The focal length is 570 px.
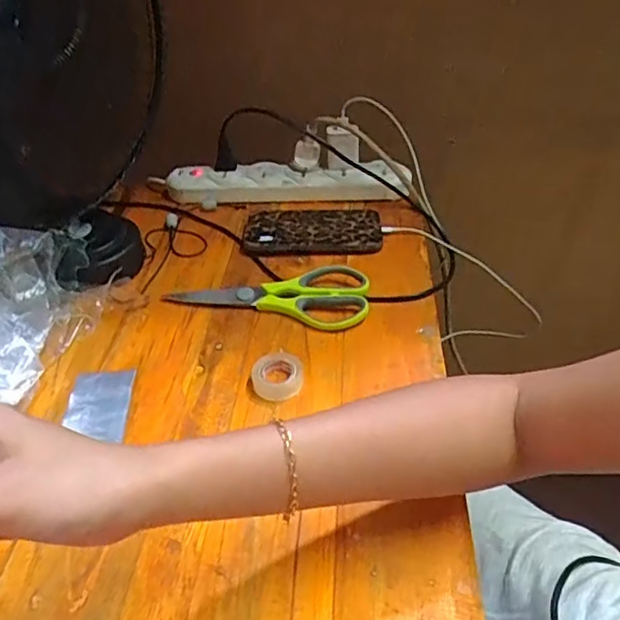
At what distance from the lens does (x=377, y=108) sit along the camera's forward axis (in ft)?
2.138

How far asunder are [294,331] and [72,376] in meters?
0.198

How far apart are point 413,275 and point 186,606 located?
390 millimetres

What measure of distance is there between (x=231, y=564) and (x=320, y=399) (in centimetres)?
14.9

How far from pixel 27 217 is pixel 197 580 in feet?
1.729

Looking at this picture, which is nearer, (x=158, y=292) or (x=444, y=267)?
(x=158, y=292)

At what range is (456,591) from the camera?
1.116ft

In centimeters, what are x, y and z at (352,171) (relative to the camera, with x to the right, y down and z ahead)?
(5.1, -16.5, 67.7)

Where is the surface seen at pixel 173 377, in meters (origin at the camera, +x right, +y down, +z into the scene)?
(-0.117, 0.058, 0.487)

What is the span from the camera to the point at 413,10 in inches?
16.69

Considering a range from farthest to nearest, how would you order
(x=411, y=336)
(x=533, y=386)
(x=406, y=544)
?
(x=411, y=336)
(x=406, y=544)
(x=533, y=386)

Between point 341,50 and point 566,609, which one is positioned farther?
point 341,50

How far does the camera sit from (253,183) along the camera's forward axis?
0.694 m

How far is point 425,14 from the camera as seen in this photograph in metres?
0.421

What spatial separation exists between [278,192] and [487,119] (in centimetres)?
27.7

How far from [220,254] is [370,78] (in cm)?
24.6

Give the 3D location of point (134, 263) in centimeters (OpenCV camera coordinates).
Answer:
(-18.9, -5.0, 60.9)

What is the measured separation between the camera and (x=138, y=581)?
13.94 inches

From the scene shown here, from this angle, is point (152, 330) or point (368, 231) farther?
point (368, 231)

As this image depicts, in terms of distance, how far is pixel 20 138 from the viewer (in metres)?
0.649

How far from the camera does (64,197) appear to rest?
70.2cm

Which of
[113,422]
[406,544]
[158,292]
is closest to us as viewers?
[406,544]

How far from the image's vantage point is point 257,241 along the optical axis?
0.620 metres
